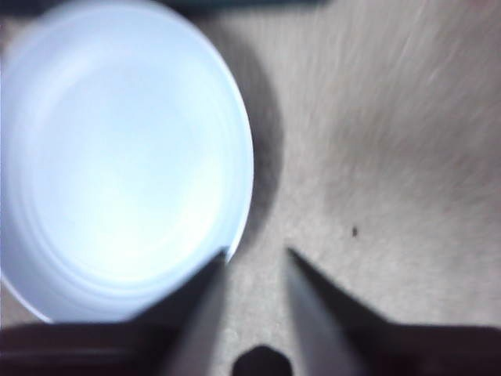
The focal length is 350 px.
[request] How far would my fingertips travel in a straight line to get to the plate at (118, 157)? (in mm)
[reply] ~149 mm
